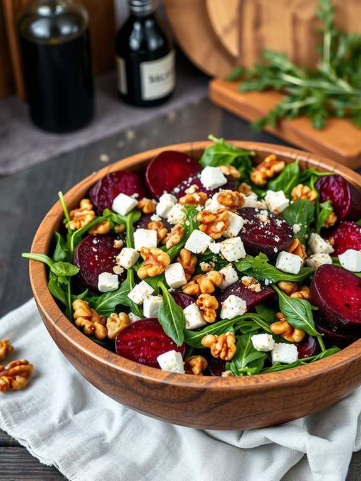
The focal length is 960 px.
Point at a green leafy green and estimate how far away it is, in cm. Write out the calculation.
Pixel: (171, 316)
Opposite edges: (161, 281), (179, 345)
Size in the image = √((179 - 161)² + (345 - 281)²) = 66 px
Actual size ≈ 5.3 cm
Depth = focal length × actual size / size in the image = 960 × 5.3 / 66 = 77.1 cm
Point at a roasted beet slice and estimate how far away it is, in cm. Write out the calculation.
Pixel: (145, 342)
Opposite edges: (115, 340), (184, 345)
Size in the image = √((184 - 115)² + (345 - 340)²) = 69 px
Actual size ≈ 5.5 cm
Depth = focal length × actual size / size in the image = 960 × 5.5 / 69 = 76.5 cm
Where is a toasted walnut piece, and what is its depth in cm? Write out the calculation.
Pixel: (89, 319)
Opposite edges: (73, 302), (105, 338)
Size in the image = √((105 - 73)² + (338 - 302)²) = 48 px
Actual size ≈ 3.9 cm
Depth = focal length × actual size / size in the image = 960 × 3.9 / 48 = 78.0 cm
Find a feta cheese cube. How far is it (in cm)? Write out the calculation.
Pixel: (233, 307)
Opposite edges: (220, 314), (245, 301)
Size in the image = √((245 - 220)² + (314 - 301)²) = 28 px
Actual size ≈ 2.2 cm
Depth = focal length × actual size / size in the image = 960 × 2.2 / 28 = 75.4 cm
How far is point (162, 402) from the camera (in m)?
0.725
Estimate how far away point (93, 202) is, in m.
0.888
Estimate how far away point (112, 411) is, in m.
0.843
